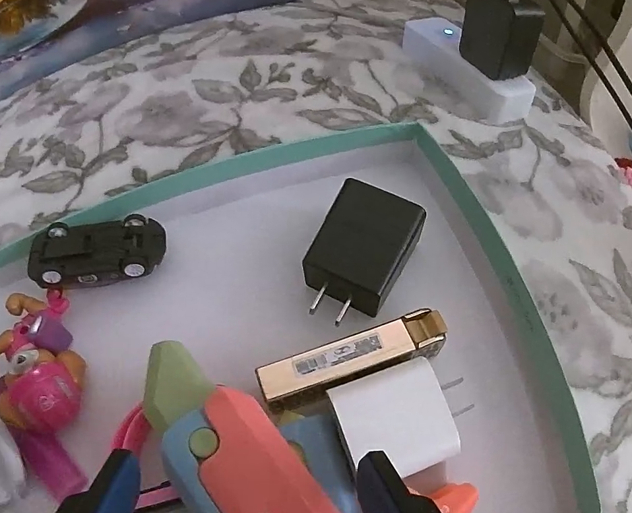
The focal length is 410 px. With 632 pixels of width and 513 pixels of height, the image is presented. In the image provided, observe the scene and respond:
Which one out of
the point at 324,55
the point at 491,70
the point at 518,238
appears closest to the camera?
the point at 518,238

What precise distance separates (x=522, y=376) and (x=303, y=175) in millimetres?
154

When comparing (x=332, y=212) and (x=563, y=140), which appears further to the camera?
(x=563, y=140)

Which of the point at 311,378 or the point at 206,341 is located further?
the point at 206,341

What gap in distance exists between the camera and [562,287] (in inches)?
7.89

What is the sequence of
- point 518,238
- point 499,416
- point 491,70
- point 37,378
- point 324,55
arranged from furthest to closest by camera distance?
point 324,55, point 491,70, point 518,238, point 499,416, point 37,378

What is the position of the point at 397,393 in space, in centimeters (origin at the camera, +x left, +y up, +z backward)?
(-3.1, -4.9, -14.1)

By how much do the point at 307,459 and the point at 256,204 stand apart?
0.452 feet

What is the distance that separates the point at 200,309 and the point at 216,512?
0.336ft

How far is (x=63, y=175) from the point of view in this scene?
0.252 metres

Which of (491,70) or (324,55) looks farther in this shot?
(324,55)

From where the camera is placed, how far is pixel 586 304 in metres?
0.195

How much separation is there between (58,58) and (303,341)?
41.6cm

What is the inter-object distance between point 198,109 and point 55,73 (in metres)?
0.235

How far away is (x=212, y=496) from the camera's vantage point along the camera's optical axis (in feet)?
0.362

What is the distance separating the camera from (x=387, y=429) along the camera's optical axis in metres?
0.134

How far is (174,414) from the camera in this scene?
0.130m

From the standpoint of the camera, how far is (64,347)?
0.171 m

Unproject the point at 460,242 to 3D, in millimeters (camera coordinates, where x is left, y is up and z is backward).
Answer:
(-77, 10, -209)

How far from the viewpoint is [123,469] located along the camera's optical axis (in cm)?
8.5

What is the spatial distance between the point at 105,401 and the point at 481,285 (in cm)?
19.5

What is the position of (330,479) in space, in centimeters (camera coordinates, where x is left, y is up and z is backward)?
(-0.8, -8.1, -13.3)

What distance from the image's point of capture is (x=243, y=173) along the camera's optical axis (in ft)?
0.704
